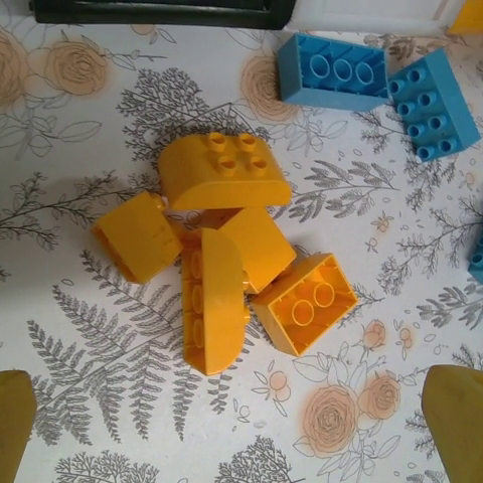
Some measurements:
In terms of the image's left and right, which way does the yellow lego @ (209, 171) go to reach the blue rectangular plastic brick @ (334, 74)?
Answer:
right
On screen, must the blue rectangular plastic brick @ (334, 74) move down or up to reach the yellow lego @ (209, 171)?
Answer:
down
